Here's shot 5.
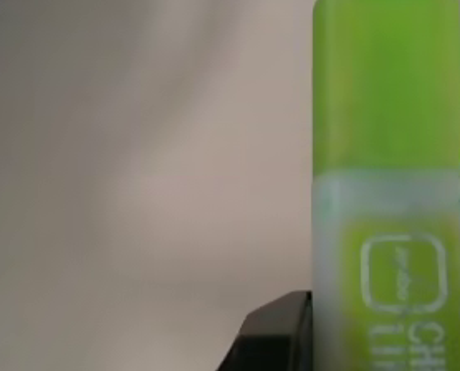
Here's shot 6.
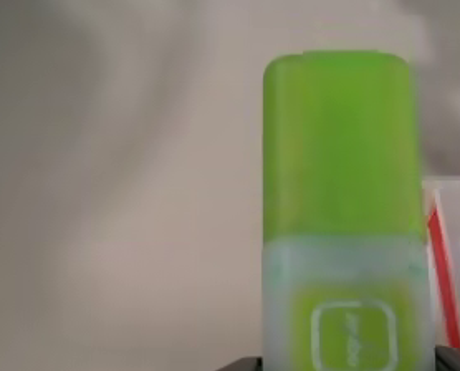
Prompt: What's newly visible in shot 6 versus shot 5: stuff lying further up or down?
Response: up

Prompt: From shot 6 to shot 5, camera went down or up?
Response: down

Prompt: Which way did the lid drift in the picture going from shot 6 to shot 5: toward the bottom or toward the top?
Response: toward the top

